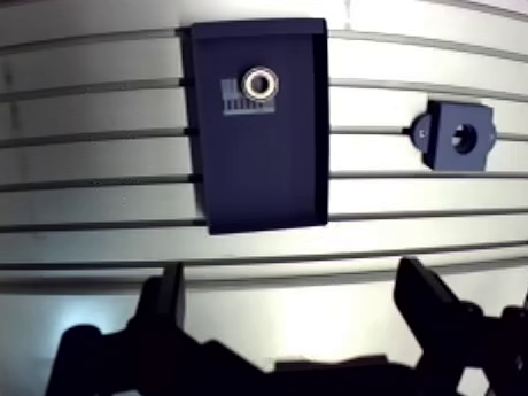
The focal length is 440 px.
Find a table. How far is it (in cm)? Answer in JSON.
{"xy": [52, 149], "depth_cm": 43.5}
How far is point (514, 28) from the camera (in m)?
0.39
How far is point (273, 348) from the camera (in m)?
0.54
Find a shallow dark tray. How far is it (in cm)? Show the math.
Pixel: (264, 184)
Edges: (188, 129), (328, 122)
Apparent size = sqrt((328 - 188)**2 + (129 - 122)**2) = 140 px
True size ~ 14.0 cm
Depth = focal length * true size / apparent size = 440 * 14.0 / 140 = 44.0 cm
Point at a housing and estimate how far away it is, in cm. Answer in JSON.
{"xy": [455, 136], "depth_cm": 44.5}
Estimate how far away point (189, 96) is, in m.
0.42
